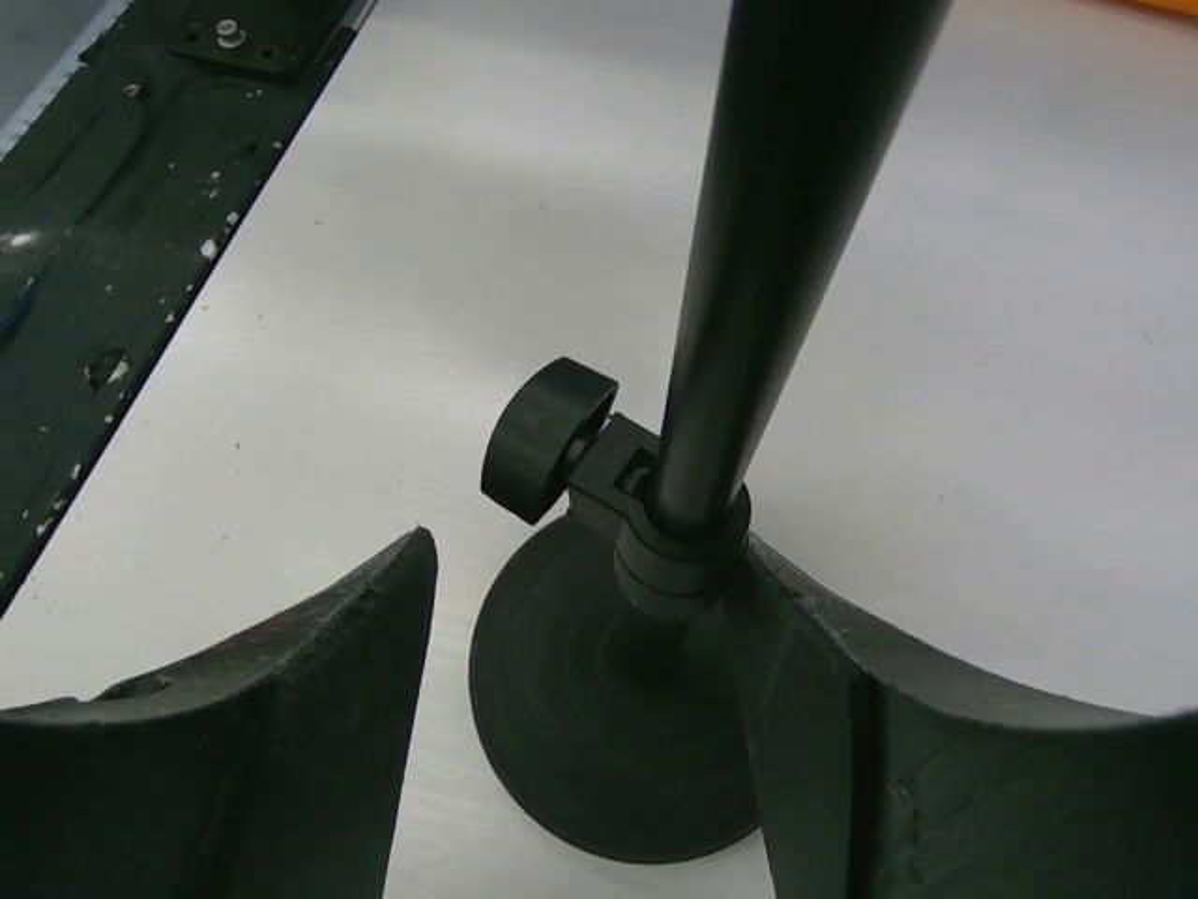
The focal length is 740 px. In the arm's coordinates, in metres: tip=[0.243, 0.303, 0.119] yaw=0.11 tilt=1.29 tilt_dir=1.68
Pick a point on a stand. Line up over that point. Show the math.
Stand: at (601, 678)
Going straight down, the gripper lands at: (580, 555)
Gap right in the picture ≈ 0.007 m
Gap up in the picture ≈ -0.013 m
Picture right, in the arm's axes = (cos(yaw), sin(yaw)) = (cos(0.11), sin(0.11)) = (0.994, 0.110)
Picture up, in the arm's axes = (-sin(yaw), cos(yaw)) = (-0.110, 0.994)
Move = gap right × picture right + gap up × picture up = 0.007 × (0.994, 0.110) + (-0.013) × (-0.110, 0.994) = (0.008, -0.012) m
Goal = tip + move = (0.243, 0.303) + (0.008, -0.012) = (0.251, 0.291) m
Length of the move = √(0.008² + (-0.012)²) = 0.014 m
Lined up already (within 0.02 m)? 0.014 < 0.02, so yes
